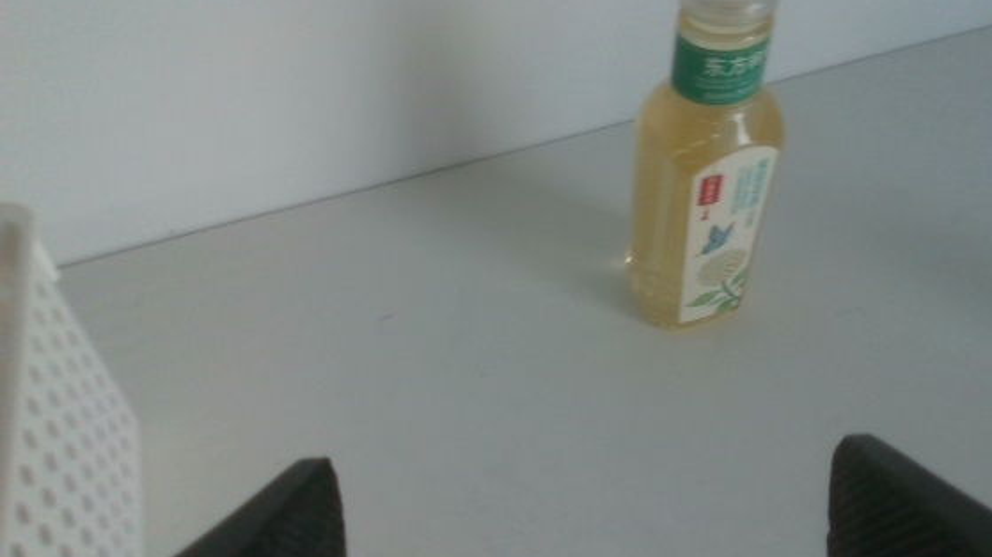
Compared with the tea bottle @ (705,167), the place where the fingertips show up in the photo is lower.
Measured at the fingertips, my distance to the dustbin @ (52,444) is 26.1 cm.
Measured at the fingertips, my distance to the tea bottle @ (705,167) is 25.2 cm.
